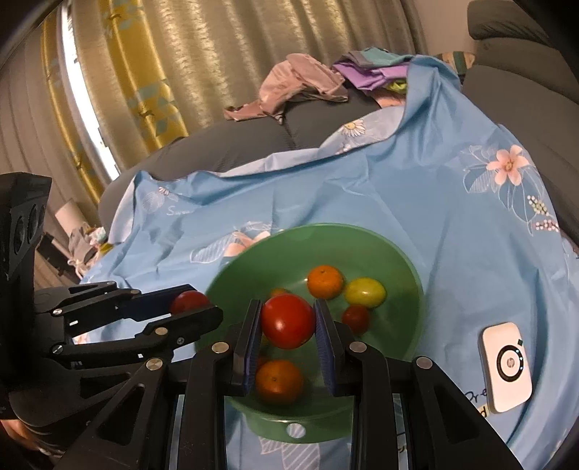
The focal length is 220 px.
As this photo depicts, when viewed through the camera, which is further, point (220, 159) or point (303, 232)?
point (220, 159)

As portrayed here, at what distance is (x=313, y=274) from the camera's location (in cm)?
25.5

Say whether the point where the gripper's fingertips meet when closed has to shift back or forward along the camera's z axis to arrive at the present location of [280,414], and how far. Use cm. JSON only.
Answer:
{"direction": "forward", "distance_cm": 1.9}

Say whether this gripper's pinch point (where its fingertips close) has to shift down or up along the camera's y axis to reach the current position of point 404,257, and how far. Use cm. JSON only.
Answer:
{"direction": "up", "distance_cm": 2.8}

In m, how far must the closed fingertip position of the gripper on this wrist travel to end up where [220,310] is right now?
0.05

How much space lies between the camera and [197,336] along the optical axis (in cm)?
11.8

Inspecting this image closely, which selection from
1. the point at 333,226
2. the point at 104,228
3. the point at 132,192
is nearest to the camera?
the point at 333,226

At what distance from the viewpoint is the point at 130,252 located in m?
0.52

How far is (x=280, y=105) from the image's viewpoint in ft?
1.74

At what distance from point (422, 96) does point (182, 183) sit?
0.67 m

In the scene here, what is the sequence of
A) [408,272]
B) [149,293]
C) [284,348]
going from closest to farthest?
[284,348]
[149,293]
[408,272]

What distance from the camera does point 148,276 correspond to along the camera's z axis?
1.244 ft

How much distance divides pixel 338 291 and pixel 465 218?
265 millimetres

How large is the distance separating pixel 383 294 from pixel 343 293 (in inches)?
2.10

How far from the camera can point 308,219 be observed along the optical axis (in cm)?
37.7

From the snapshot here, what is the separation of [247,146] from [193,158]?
0.16m

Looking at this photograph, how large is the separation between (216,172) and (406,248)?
0.51 meters

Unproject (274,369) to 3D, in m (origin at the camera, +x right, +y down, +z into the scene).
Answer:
(-0.012, 0.106, 0.174)

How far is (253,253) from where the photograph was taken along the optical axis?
258 mm

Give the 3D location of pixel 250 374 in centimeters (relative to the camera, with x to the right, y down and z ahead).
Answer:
(-1.4, 4.7, 7.2)

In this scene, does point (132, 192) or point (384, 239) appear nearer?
point (384, 239)

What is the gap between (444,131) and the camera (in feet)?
1.33

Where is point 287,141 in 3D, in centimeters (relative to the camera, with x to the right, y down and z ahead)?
(-0.2, -29.7, 57.0)

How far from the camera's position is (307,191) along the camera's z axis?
0.47 metres

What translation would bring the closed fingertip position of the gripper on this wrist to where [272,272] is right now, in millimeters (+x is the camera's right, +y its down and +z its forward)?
(-21, -7, 145)

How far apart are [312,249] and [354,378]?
204mm

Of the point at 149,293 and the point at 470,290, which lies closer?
the point at 149,293
